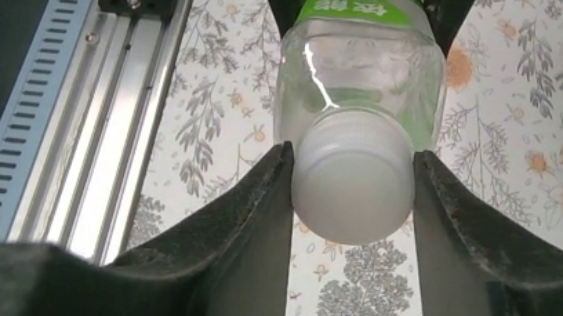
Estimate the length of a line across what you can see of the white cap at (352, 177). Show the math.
Actual size ~ 3.6 cm
Edges: (352, 109), (352, 243)
Apparent size = 243 - 109 = 134 px
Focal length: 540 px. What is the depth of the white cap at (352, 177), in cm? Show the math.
Distance = focal length * actual size / apparent size = 540 * 3.6 / 134 = 14.5 cm
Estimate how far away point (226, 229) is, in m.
0.089
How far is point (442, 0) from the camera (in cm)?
21.0
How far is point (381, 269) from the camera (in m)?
0.434
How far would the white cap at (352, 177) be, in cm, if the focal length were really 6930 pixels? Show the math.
Distance = focal length * actual size / apparent size = 6930 * 3.6 / 134 = 186.2 cm
